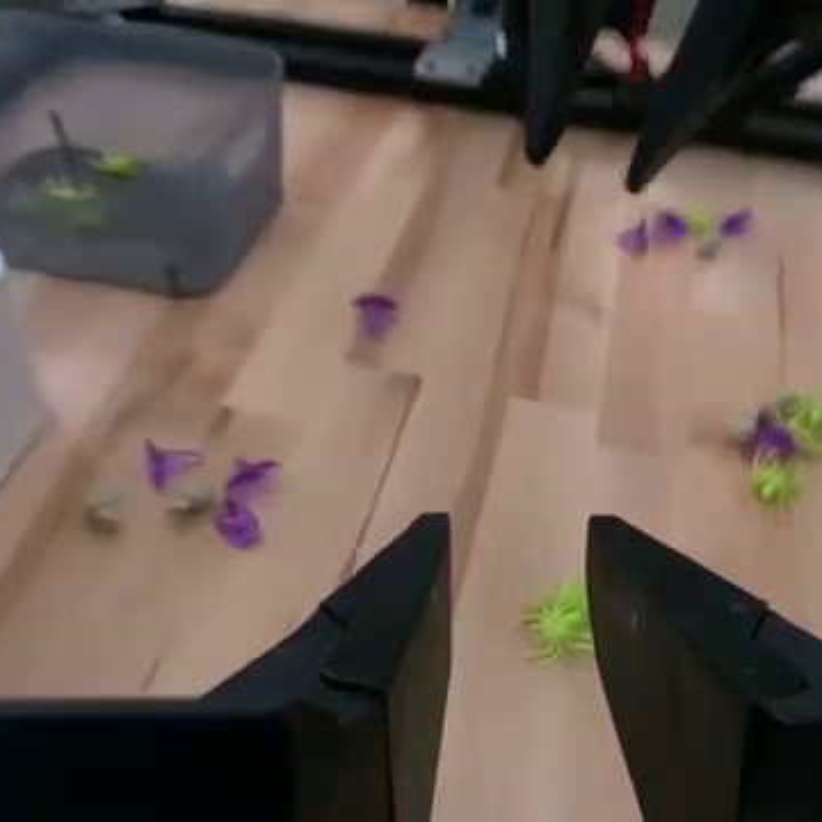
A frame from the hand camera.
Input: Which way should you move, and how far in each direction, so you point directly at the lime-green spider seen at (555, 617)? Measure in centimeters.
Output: Just 2.8 cm right and 11.1 cm down.
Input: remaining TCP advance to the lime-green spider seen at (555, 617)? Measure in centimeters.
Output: Around 14.0 cm forward.
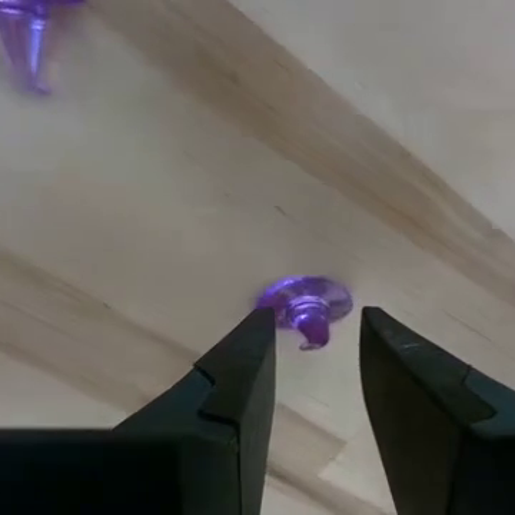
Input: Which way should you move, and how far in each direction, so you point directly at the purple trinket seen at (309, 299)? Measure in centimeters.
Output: Just 0.4 cm left and 0.4 cm up.
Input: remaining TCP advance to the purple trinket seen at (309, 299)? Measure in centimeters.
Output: Around 1.1 cm forward.
